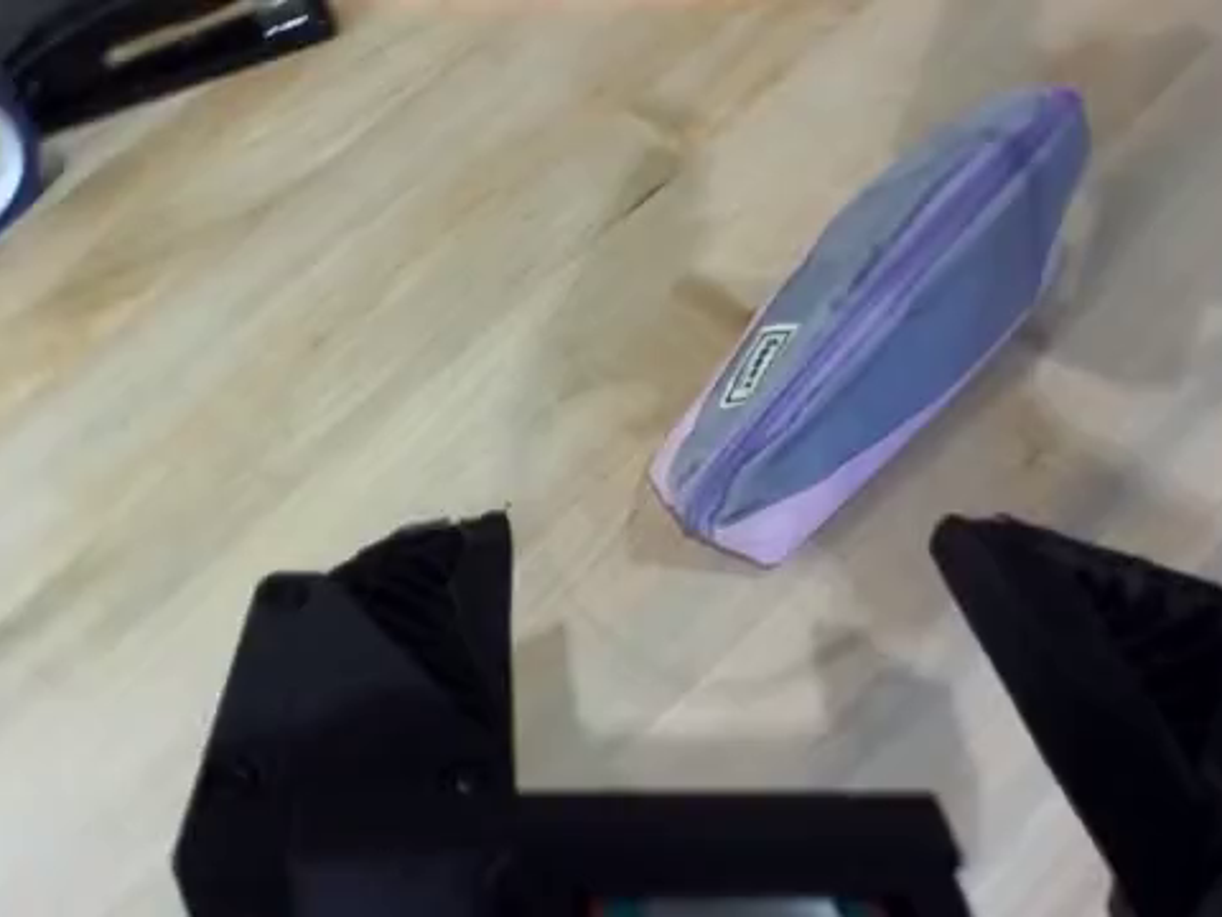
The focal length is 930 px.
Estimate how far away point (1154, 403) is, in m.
0.394
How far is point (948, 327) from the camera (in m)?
0.334
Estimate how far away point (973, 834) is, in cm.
35.0
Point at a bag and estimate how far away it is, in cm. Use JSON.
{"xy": [879, 322], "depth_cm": 31.6}
